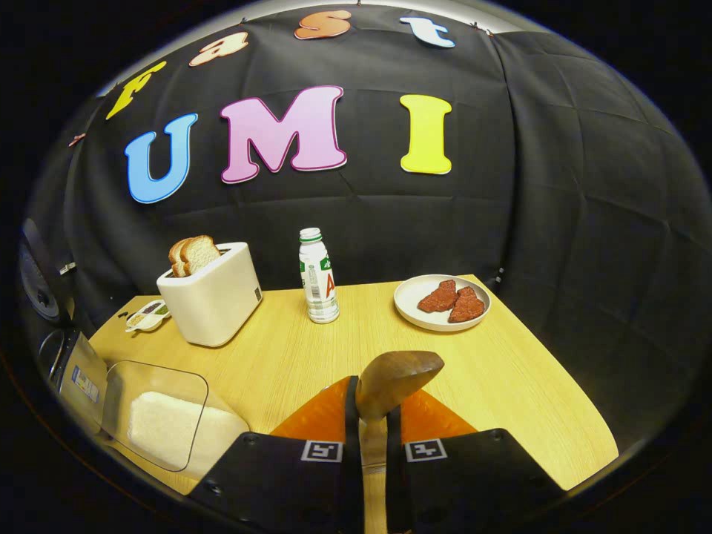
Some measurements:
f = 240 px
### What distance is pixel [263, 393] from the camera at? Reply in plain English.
It's roughly 28.2cm from the lens.

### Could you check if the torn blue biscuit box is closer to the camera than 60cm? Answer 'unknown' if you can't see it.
unknown

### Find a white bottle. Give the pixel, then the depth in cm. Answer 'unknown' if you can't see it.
[317, 276], 41.4cm

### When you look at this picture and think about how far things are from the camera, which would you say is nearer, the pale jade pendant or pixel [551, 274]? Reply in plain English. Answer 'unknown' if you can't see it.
unknown

